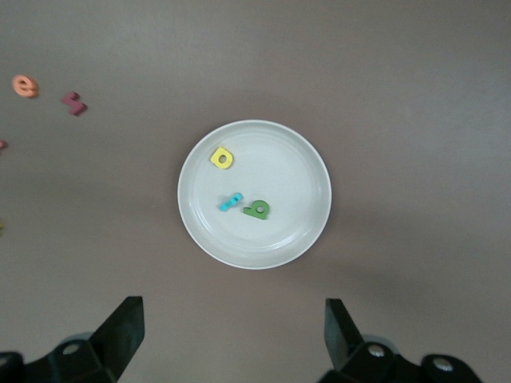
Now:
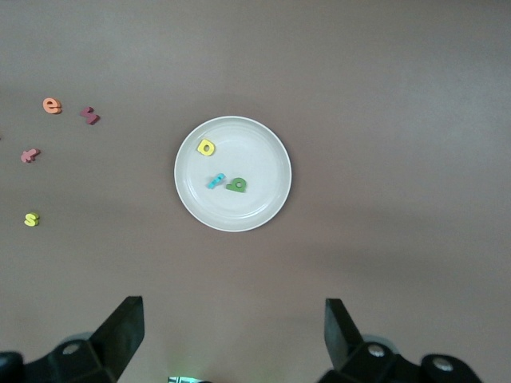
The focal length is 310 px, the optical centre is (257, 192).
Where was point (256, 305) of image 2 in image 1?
[266, 358]
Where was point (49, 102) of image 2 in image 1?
[22, 82]
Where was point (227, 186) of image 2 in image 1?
[244, 209]
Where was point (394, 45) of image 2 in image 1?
[486, 44]
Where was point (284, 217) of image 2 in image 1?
[314, 254]
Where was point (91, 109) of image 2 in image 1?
[76, 96]
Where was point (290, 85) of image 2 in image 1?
[339, 86]
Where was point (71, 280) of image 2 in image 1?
[37, 307]
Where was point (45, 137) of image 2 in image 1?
[15, 127]
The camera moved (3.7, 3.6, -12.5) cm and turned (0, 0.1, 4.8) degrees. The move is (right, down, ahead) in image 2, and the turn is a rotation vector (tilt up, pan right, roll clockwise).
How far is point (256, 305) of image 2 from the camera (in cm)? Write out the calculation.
Same point in image 1: (266, 358)
Lens distortion: small
Corrected for the turn = (266, 358) rotated by (0, -0.1, -4.8) degrees = (279, 357)
Shift in y = 357 - 305 = 52 px
Pixels from centre = 357 - 192 = 165 px
Depth = (focal length * move down - pixels from centre * move ahead) / shift = (310 * 3.6 - 165 * (-12.5)) / 52 = (1116 - (-2062.5)) / 52 = 3178.5 / 52 = 61.1 cm
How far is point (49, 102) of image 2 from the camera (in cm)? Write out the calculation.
Same point in image 1: (22, 82)
Lens distortion: small
Corrected for the turn = (22, 82) rotated by (0, -0.1, -4.8) degrees = (13, 102)
Shift in x = 13 - 49 = -36 px
Pixels from centre = 13 - 257 = -244 px
Depth = (focal length * move right - pixels from centre * move ahead) / shift = (310 * 3.7 - (-244) * (-12.5)) / (-36) = (1147 - 3050) / (-36) = -1903 / (-36) = 52.9 cm
